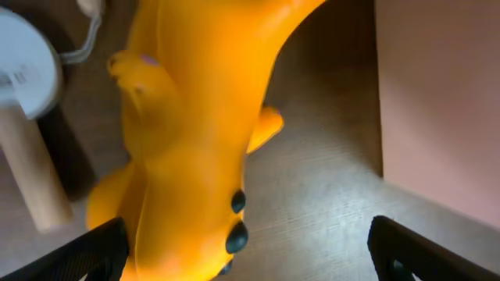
* **end effector tip to the orange toy distance:** 61 mm.
